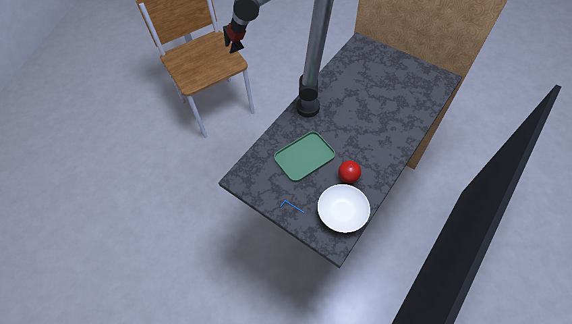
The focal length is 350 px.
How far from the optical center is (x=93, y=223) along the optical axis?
2.161 m

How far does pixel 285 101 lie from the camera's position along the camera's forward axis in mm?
2599

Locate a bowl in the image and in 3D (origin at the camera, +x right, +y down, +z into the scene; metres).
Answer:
(343, 208), at (0.206, 0.165, 1.258)

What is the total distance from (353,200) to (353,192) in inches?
1.07

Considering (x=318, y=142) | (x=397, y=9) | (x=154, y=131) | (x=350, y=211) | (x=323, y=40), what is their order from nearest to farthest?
(x=323, y=40) → (x=350, y=211) → (x=318, y=142) → (x=397, y=9) → (x=154, y=131)

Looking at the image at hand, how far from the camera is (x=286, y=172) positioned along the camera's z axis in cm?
134.4

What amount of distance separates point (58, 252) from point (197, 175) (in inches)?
36.00

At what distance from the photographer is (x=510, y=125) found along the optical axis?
2409 millimetres

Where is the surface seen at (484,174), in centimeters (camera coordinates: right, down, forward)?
(98.0, 6.2, 173.6)

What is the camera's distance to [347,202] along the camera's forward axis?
1.268 meters

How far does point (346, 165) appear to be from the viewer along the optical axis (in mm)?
1266

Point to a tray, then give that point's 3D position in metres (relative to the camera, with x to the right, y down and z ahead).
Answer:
[304,156], at (0.073, -0.020, 1.377)

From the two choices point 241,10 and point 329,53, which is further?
point 329,53

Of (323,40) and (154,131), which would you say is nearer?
(323,40)

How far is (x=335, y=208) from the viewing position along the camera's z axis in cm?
126.0

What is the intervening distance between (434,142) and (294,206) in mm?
1484

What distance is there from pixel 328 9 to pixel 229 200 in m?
1.427

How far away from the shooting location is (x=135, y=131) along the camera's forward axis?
8.242ft

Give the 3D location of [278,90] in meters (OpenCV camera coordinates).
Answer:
(-0.053, -0.537, 2.656)
